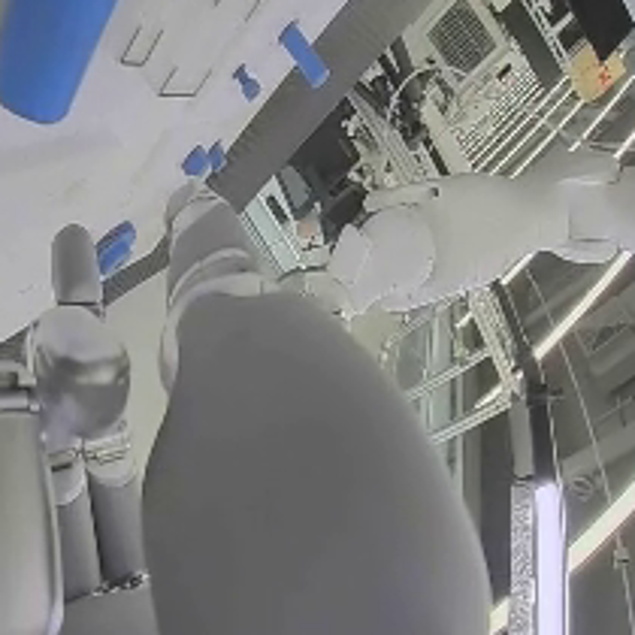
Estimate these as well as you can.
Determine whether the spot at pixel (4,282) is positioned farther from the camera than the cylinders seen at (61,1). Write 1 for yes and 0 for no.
1
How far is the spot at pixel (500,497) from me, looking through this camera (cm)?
I'd say 283.4 cm.
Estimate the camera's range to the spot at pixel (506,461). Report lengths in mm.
Roughly 2922 mm from the viewpoint.
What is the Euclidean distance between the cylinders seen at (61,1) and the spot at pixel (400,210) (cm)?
It's about 42.1 cm.
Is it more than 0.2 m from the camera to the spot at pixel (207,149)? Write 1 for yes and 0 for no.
1
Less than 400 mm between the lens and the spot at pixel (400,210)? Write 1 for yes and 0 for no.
0
